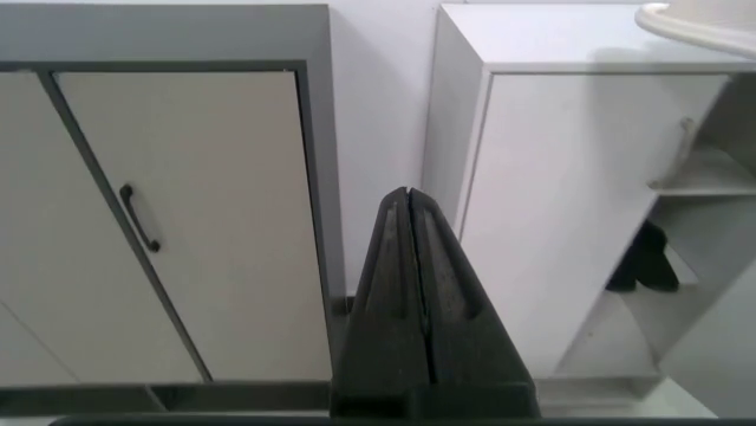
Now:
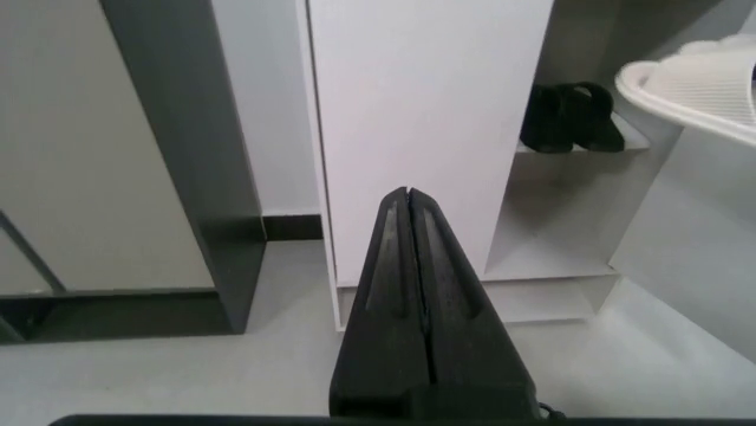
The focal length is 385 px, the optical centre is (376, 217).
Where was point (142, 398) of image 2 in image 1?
out of view
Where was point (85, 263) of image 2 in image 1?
[235, 364]
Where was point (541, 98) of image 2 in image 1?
hidden
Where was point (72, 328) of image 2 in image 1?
[202, 401]
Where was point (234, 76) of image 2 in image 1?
[344, 196]
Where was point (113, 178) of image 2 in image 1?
[280, 314]
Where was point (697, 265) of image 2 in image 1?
[738, 389]
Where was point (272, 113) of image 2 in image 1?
[371, 222]
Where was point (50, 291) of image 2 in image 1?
[201, 380]
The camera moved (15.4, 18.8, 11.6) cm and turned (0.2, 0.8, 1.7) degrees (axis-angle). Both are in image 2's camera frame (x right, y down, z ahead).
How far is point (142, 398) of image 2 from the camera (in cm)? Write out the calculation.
Same point in image 1: out of view, so can't triangulate
Estimated depth ≈ 55.0 cm
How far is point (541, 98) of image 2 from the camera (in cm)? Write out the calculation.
Same point in image 1: hidden, so can't triangulate
Estimated depth ≈ 54.8 cm
